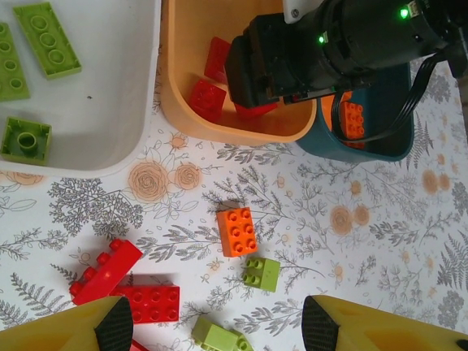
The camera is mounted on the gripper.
As seen in the photo, from the gripper the white dish near column 110, row 122 is off to the left.
Horizontally, the teal dish near column 393, row 145 falls on this side of the gripper in the photo: right
Horizontally in the image, the white dish near column 110, row 122 is, relative to the orange brick near column 352, row 119, to the left.
